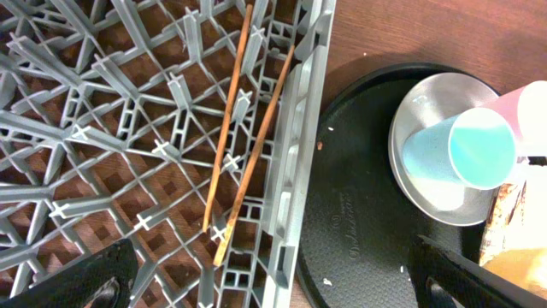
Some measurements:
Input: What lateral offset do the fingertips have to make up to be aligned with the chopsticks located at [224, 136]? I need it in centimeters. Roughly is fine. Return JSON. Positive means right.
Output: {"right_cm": -5}
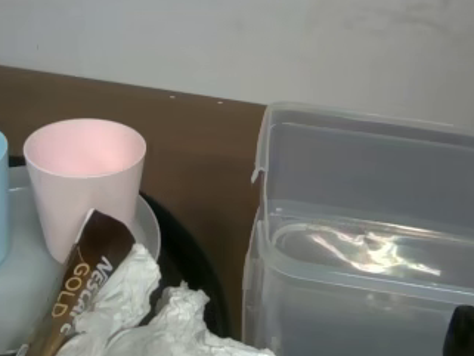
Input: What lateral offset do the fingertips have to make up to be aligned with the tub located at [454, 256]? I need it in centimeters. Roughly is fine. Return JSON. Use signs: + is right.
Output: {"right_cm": 19}
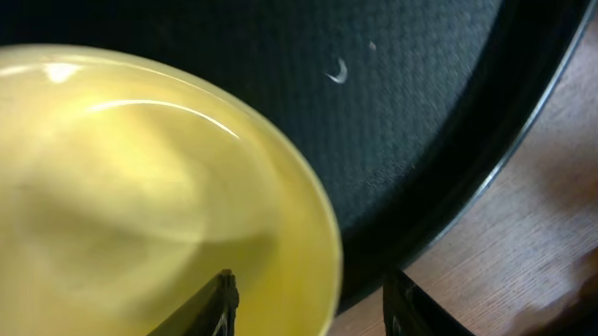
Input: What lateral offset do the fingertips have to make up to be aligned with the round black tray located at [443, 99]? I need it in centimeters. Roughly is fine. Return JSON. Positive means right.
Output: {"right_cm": 6}
